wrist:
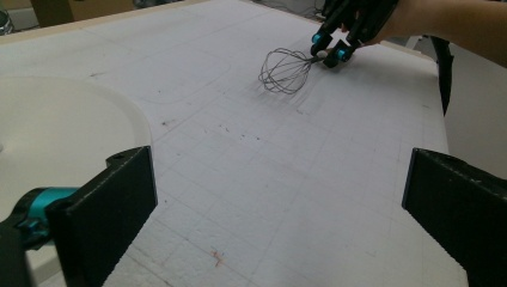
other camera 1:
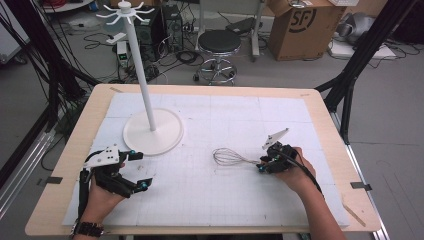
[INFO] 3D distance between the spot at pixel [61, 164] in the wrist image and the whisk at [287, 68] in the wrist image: 303 millimetres
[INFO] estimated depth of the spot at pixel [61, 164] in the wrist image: 177 millimetres
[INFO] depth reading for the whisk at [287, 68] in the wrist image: 384 millimetres
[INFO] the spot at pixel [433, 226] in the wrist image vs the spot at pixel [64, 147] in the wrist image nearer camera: The spot at pixel [433, 226] in the wrist image
